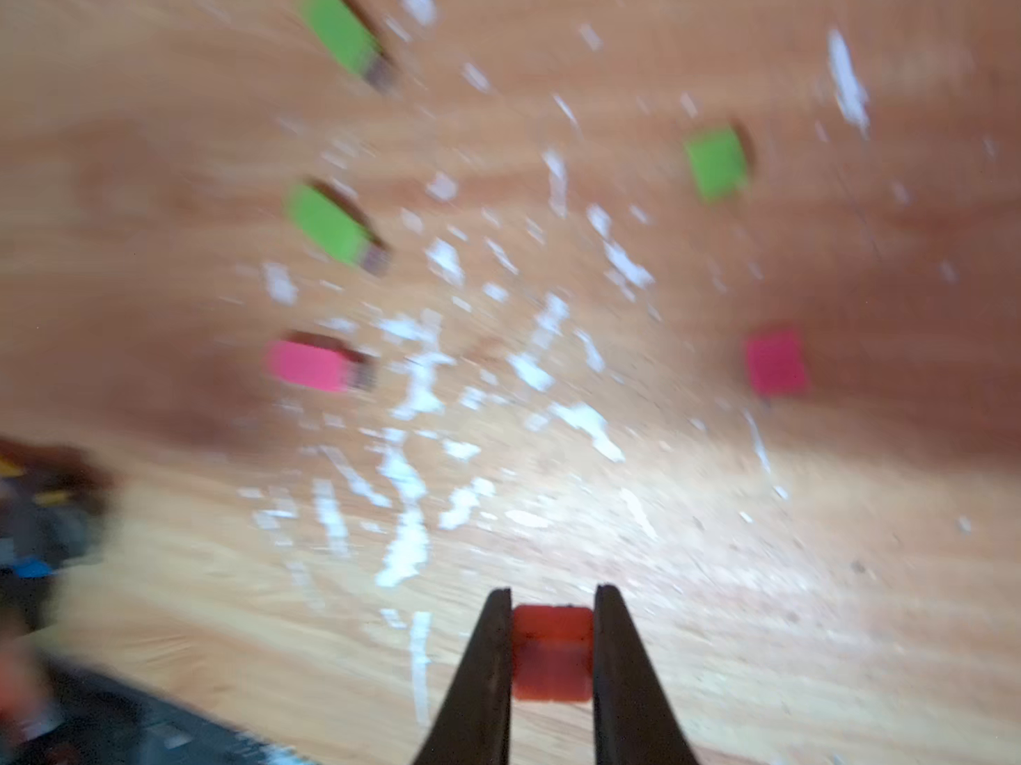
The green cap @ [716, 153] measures 0.7 inches across.
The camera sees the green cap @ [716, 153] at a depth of 6.4 inches.
